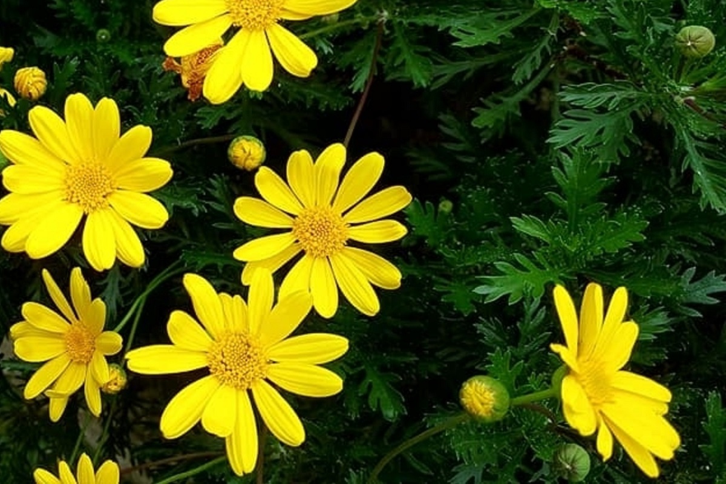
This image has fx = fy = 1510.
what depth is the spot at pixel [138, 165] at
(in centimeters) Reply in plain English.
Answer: Around 38.5 centimeters.
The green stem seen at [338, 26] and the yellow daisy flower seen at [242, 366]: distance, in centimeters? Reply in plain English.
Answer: Approximately 11.1 centimeters.
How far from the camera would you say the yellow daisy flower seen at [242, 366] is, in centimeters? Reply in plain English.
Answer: Maybe 38.3 centimeters.
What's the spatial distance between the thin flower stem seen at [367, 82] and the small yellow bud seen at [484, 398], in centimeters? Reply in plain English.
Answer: Best guess: 12.1 centimeters.
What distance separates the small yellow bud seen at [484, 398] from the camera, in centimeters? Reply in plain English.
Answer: 36.2 centimeters, roughly.
